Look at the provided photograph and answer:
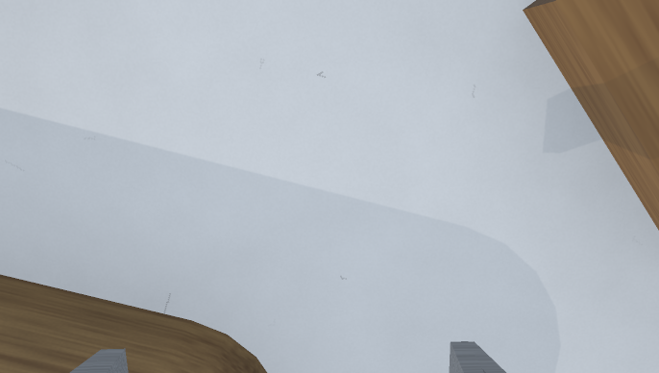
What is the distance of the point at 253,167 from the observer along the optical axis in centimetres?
15.5

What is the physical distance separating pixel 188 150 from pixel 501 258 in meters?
0.10

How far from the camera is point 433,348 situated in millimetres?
166

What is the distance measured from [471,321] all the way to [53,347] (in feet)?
0.39

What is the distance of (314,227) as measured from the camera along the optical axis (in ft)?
0.52

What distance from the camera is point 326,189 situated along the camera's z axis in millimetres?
156

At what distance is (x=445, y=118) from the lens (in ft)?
0.49

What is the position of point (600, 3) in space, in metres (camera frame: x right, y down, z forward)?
(0.061, -0.041, 0.117)

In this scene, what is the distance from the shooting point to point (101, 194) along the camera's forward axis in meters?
0.16

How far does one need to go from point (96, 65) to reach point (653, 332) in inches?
7.22

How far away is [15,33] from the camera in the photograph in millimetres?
150

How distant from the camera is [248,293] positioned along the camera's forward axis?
0.541ft

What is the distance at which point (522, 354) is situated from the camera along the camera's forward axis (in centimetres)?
16.5

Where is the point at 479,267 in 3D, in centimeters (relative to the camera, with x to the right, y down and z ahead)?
(4.5, 2.5, 15.9)

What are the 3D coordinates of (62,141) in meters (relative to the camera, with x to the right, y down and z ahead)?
(-0.077, -0.013, 0.156)

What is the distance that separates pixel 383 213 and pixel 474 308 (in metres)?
0.04
